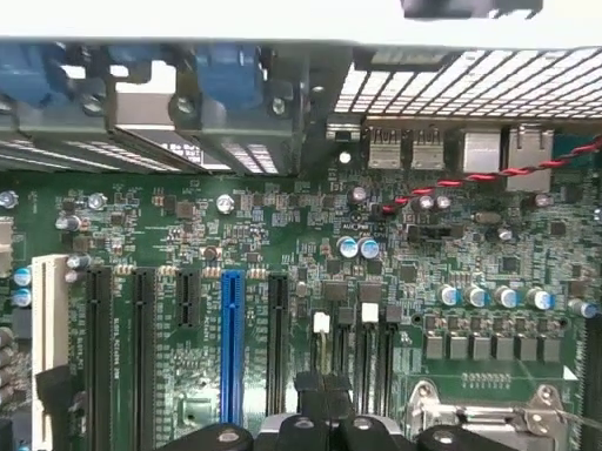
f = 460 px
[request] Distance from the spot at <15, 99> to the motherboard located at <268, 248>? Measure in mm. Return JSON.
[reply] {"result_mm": 131}
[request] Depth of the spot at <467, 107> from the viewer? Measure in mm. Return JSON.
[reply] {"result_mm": 160}
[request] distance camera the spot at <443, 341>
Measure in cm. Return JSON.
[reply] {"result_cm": 21.1}
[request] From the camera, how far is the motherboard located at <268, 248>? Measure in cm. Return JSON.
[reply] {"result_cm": 21.0}
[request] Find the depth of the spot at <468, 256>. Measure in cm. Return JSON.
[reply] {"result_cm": 21.1}
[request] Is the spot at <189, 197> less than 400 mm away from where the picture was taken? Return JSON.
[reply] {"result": true}
